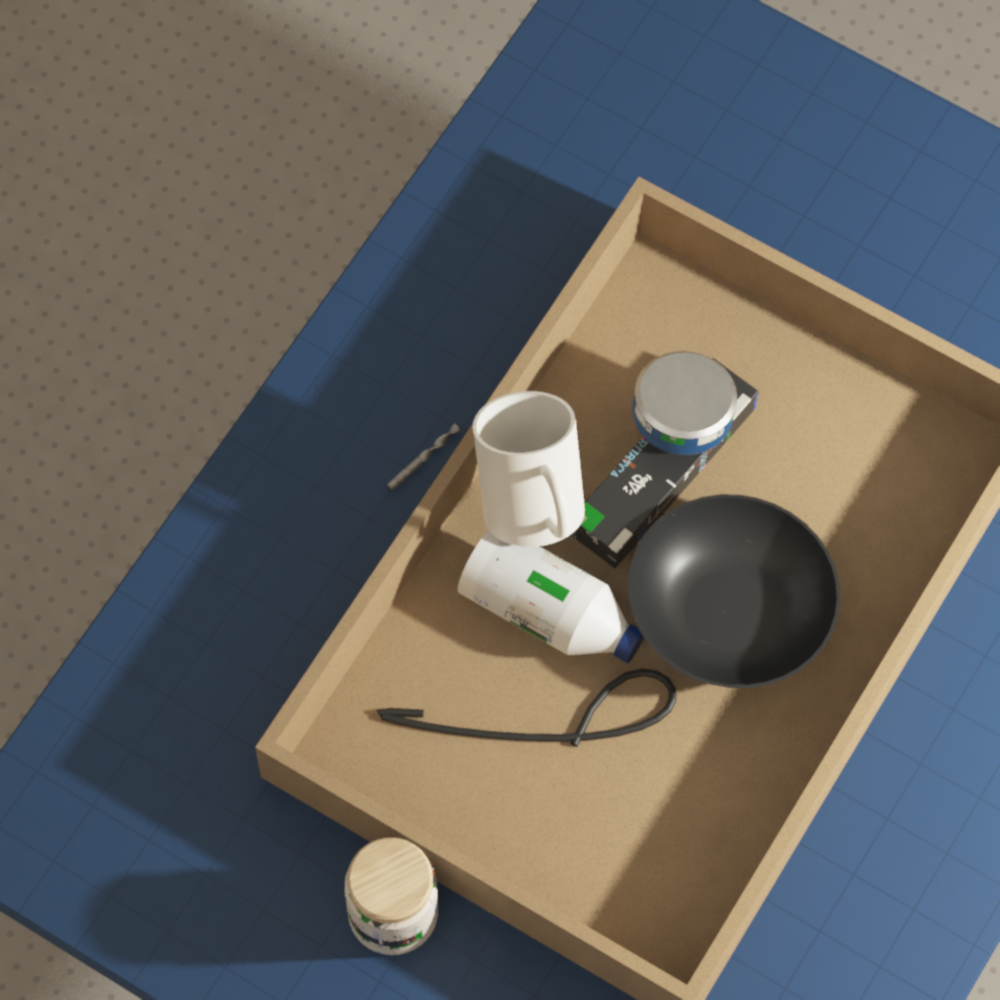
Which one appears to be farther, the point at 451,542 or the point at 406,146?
the point at 406,146

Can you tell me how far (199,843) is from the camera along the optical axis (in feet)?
8.94

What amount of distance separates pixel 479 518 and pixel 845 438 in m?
0.32

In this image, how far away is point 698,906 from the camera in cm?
270.3

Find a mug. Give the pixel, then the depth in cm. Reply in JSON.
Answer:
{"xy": [529, 468], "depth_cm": 269.0}

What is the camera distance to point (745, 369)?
2.89m

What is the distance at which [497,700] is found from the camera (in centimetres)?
277.1

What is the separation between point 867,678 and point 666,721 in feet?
0.56

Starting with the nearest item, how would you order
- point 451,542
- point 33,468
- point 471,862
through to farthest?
point 471,862, point 451,542, point 33,468

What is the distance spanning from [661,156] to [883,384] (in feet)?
0.95

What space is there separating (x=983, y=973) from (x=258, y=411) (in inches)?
46.86

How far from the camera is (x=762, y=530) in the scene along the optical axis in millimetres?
2807

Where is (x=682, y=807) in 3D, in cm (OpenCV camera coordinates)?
(14.8, 24.9, 273.6)

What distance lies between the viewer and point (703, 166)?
9.740 feet

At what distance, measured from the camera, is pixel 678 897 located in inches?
106.54

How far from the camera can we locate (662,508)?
9.251 ft

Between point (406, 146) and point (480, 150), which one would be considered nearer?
point (480, 150)

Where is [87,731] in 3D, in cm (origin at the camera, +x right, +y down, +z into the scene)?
(-33.7, 18.9, 276.1)
